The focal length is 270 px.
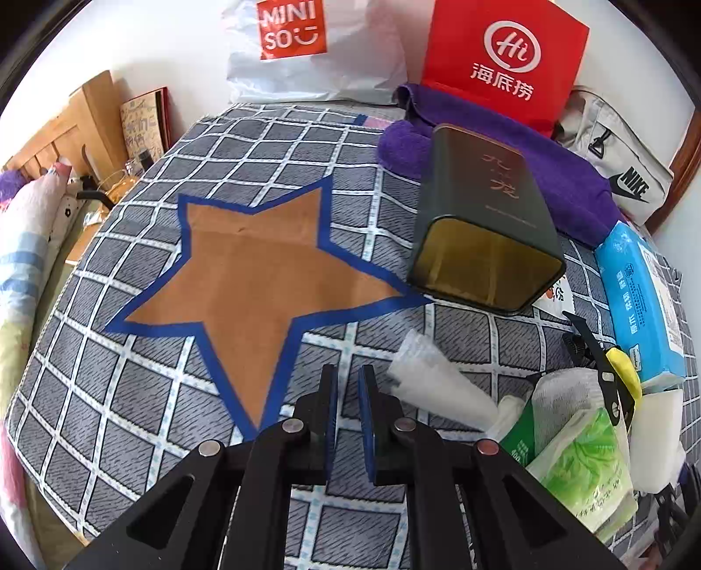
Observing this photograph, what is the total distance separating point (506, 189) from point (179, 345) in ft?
0.659

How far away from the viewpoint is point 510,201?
11.4 cm

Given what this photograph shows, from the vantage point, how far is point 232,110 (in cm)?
26.3

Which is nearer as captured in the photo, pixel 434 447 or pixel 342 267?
pixel 434 447

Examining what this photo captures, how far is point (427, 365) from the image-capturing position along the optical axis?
0.122 meters

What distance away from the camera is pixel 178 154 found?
8.30 inches

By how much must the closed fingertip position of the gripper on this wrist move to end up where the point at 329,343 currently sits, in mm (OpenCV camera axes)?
(-8, -15, 6)

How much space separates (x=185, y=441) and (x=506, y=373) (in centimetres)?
17.9

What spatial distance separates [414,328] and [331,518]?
0.108 m

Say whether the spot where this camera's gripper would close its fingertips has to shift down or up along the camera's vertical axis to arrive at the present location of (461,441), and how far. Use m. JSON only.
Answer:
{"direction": "down", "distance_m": 0.033}

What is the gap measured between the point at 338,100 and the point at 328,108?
0.032 meters

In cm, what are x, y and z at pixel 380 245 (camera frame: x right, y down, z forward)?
(2.2, -3.8, 16.8)

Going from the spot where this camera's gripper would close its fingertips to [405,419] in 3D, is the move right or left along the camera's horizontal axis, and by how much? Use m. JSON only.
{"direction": "right", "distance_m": 0.019}

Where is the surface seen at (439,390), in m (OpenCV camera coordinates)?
(0.043, 0.040, 0.116)

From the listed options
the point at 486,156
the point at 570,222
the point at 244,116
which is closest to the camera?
the point at 486,156

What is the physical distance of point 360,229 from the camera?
0.567 feet

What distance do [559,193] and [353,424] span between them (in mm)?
349

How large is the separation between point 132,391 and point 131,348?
0.026 meters

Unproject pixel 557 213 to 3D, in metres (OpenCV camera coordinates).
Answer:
(0.199, -0.086, 0.186)

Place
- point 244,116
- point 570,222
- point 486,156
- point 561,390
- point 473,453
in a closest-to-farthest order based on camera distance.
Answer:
point 473,453 → point 561,390 → point 486,156 → point 570,222 → point 244,116

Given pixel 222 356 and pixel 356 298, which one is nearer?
pixel 222 356

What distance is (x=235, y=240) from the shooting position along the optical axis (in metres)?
0.163

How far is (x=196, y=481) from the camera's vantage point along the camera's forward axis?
4.9cm

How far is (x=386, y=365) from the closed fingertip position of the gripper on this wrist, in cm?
2.1

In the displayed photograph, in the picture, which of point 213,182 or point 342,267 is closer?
point 342,267

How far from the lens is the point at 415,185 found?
0.211 meters

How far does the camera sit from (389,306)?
15.0cm
